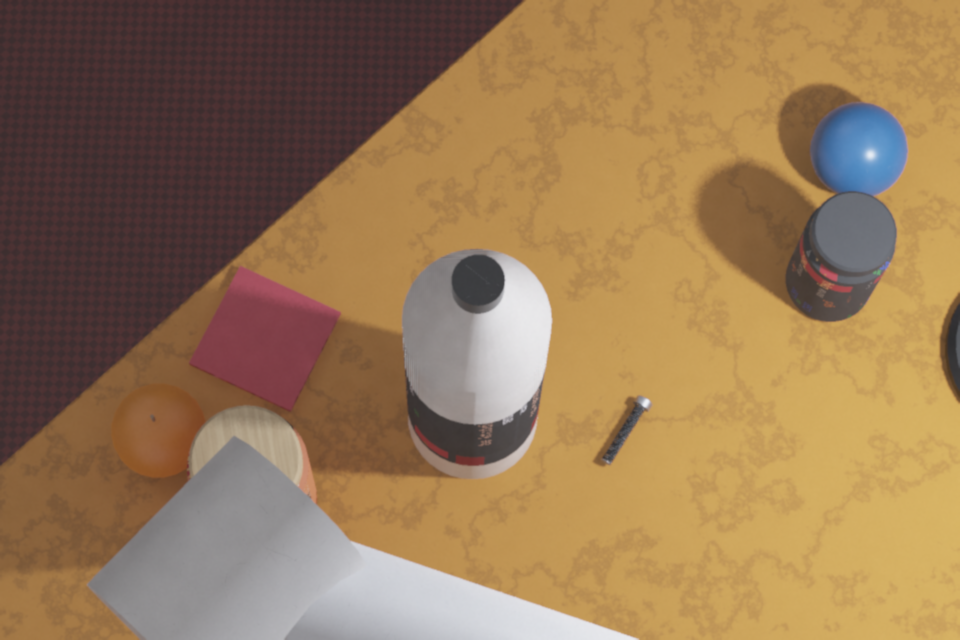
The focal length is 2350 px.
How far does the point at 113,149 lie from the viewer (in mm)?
2641

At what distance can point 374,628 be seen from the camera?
108.7cm

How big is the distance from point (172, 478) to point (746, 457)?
389 millimetres

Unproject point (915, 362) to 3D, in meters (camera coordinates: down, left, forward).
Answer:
(0.029, -0.300, 1.619)

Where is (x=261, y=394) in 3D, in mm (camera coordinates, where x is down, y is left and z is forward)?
(51, 149, 1600)

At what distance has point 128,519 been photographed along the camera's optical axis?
158.0cm

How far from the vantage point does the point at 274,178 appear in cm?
263.3

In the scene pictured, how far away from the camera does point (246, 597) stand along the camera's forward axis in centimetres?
105.2

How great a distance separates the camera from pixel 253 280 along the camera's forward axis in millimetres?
1623

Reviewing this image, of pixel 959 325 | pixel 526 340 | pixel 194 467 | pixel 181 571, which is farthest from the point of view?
pixel 959 325

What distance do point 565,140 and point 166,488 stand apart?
0.371m

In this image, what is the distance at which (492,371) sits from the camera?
135.7 cm

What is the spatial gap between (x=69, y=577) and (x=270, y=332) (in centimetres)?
21.4

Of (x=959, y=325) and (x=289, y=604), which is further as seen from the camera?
(x=959, y=325)

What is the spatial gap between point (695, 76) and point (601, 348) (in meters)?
0.214

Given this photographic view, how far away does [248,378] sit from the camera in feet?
5.260

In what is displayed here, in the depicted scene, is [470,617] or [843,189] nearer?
[470,617]

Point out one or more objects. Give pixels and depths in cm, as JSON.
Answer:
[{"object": "bolt", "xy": [627, 428], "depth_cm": 159.4}, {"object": "tile", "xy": [265, 338], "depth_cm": 161.1}]
